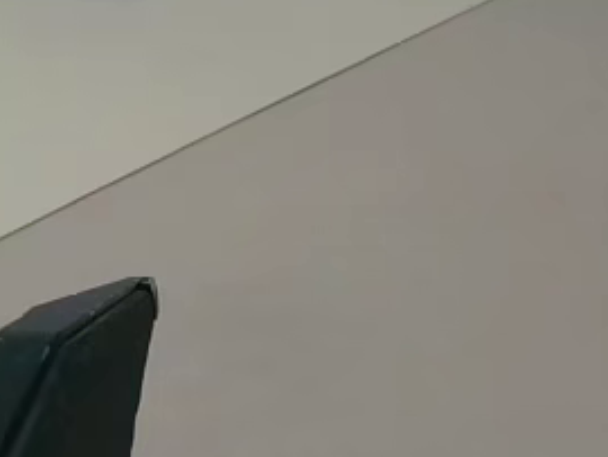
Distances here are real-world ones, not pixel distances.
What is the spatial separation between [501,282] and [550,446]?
0.069 meters

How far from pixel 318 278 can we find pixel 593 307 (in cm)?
9.1

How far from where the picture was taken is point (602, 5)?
1.574 ft

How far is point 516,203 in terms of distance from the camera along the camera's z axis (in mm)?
330

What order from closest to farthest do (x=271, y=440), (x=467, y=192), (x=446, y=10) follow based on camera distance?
(x=271, y=440) < (x=467, y=192) < (x=446, y=10)

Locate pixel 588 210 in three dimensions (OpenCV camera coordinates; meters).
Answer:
(0.105, -0.007, 0.321)

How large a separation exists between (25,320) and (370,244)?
236mm

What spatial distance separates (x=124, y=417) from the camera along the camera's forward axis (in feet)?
0.304

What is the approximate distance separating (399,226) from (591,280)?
2.83 inches

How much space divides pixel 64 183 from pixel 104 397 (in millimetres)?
302

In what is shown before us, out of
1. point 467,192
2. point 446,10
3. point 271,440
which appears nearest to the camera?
point 271,440

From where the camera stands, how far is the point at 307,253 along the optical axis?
0.314 metres

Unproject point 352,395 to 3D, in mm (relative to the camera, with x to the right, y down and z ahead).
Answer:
(14, 49, 257)

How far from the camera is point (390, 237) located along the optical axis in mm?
318

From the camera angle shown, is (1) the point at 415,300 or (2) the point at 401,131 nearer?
(1) the point at 415,300

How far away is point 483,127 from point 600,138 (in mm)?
50

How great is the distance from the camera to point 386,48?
0.459 m

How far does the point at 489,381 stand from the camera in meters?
0.257

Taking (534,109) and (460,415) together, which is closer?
(460,415)

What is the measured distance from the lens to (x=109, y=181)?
37.3cm

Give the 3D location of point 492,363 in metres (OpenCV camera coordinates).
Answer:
(0.056, 0.041, 0.263)

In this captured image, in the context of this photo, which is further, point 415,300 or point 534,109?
point 534,109

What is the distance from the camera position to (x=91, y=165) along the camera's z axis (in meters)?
0.385
